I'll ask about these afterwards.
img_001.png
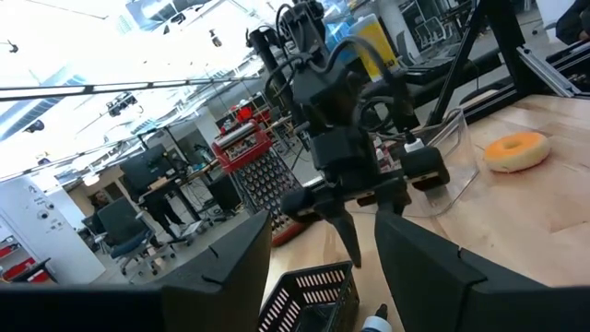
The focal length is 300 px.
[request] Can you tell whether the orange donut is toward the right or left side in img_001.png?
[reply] Right.
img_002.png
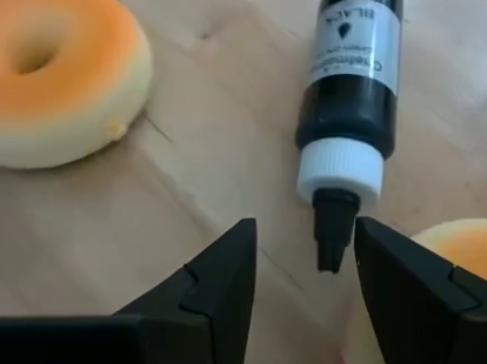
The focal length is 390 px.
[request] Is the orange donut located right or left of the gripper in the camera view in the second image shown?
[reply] Left.
